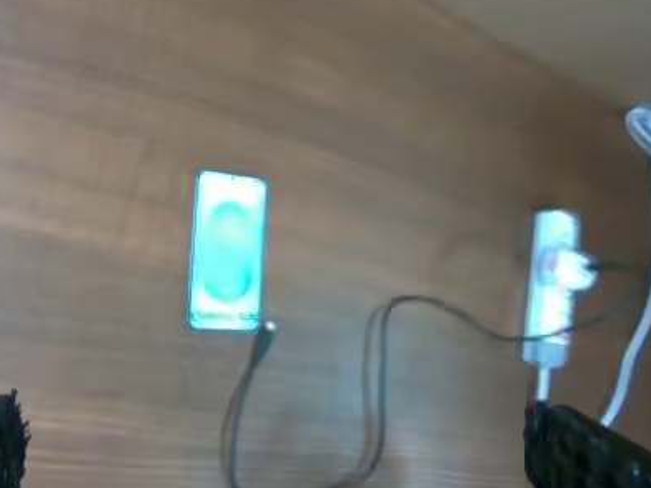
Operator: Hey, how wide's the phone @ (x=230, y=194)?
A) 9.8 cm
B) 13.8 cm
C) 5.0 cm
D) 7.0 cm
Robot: D
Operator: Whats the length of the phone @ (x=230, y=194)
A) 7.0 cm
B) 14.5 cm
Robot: B
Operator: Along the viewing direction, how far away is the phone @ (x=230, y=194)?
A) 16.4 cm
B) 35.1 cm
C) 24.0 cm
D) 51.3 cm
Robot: D
